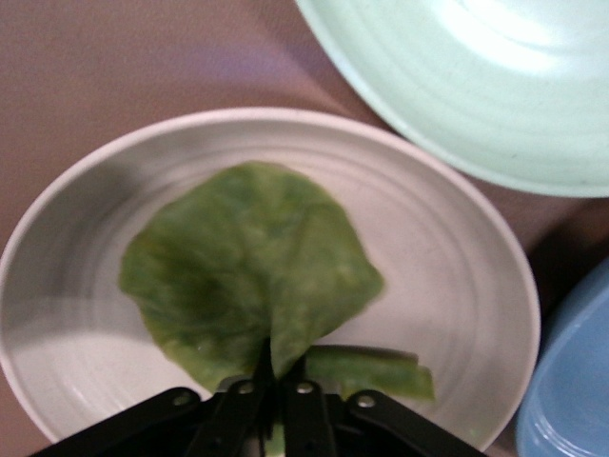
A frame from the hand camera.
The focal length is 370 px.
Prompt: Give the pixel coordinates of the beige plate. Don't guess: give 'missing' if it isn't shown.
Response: <457, 266>

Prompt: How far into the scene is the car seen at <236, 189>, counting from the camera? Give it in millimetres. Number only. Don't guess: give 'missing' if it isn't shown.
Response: missing

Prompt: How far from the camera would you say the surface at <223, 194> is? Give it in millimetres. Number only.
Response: 129

